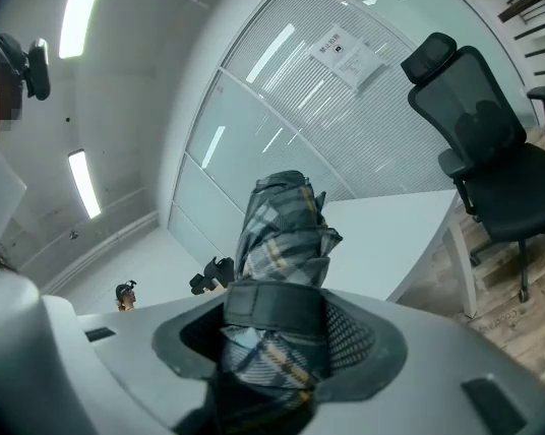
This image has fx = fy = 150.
| the umbrella at pixel column 281, row 226 depth estimate | 0.10 metres. |
| the spot at pixel column 291, row 273 compared to the spot at pixel column 194, row 224, nearer | The spot at pixel column 291, row 273. |
| estimated depth of the spot at pixel column 283, row 75 | 0.91 metres. |
